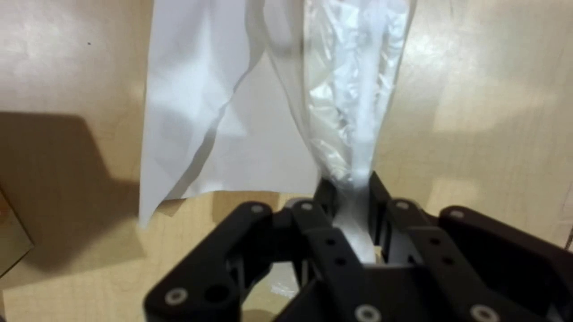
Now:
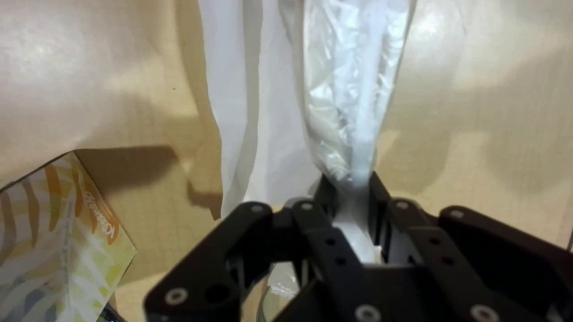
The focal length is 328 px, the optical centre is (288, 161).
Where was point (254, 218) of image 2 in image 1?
on the gripper
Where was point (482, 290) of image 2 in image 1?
on the gripper
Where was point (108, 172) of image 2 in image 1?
out of view
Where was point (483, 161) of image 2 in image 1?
[461, 174]
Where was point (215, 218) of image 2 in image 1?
[135, 214]
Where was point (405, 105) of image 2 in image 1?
hidden
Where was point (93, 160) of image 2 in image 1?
out of view
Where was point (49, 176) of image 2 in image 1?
out of view
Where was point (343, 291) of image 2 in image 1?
on the gripper
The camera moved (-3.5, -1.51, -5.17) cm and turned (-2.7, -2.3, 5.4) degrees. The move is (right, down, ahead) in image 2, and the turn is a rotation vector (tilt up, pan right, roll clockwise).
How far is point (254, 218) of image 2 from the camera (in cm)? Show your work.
In image 1: it moves with the camera, so can't triangulate
Depth: about 11.6 cm
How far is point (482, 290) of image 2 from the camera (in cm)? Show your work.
In image 1: it moves with the camera, so can't triangulate
Depth: about 7.6 cm
